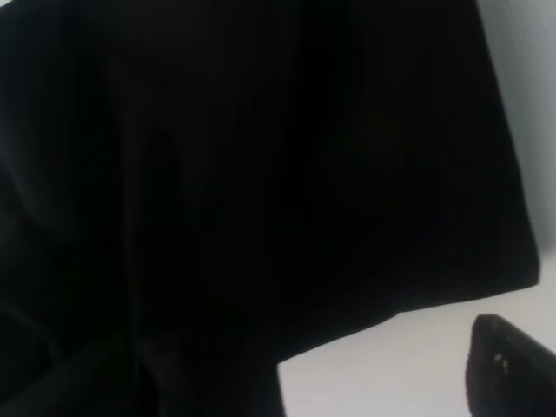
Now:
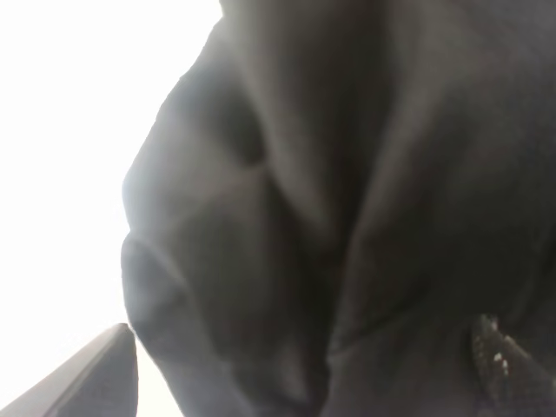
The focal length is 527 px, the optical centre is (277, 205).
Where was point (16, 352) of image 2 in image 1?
out of view
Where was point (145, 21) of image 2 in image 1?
out of view
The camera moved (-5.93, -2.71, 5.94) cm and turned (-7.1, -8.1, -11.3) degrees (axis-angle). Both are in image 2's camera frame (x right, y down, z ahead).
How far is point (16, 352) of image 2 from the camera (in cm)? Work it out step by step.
Same point in image 1: out of view, so can't triangulate
Depth ≈ 25.9 cm
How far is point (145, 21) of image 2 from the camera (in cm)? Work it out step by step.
Same point in image 1: out of view, so can't triangulate
Depth ≈ 19.7 cm
